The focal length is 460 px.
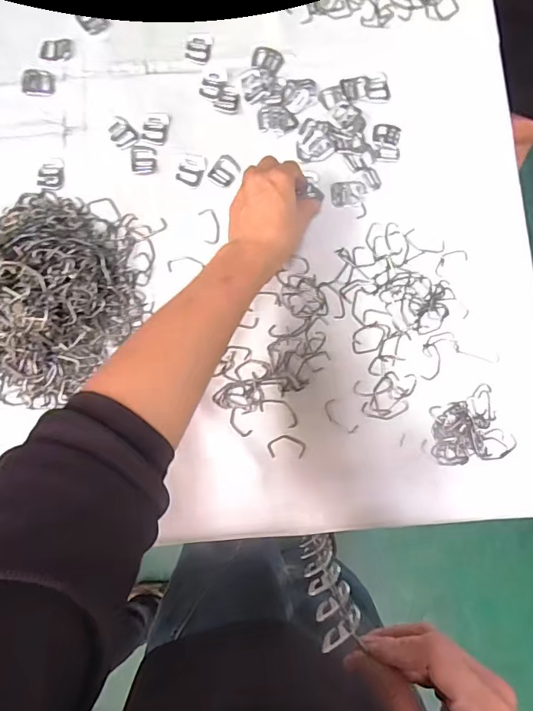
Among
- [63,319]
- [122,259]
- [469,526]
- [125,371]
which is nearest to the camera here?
[125,371]

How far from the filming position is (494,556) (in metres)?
1.18

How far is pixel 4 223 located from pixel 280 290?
28.4cm

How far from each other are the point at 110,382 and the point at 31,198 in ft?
1.05

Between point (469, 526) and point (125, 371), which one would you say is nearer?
point (125, 371)

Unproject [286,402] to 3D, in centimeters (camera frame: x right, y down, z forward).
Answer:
(1.9, 4.6, 44.3)

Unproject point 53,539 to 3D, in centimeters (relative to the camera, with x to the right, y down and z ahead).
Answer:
(-9.0, 7.8, 19.2)

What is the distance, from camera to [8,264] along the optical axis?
0.41 metres

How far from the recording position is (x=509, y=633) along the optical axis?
3.826 ft

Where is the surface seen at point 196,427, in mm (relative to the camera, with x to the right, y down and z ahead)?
(-67, 69, 434)

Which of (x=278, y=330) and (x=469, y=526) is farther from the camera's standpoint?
(x=469, y=526)

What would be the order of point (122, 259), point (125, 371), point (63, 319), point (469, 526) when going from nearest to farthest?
point (125, 371) → point (63, 319) → point (122, 259) → point (469, 526)

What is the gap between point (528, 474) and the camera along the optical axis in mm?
432

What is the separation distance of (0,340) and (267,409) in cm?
25.5

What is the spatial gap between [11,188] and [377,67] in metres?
0.41

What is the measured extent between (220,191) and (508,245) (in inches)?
11.89

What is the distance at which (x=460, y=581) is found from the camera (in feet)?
3.72

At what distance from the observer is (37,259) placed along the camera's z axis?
1.371ft

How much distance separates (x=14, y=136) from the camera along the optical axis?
0.48 meters

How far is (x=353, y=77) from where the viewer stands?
0.48 metres

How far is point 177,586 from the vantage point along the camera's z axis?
53.5 cm

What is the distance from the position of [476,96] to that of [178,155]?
0.33 m

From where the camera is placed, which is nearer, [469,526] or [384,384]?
[384,384]
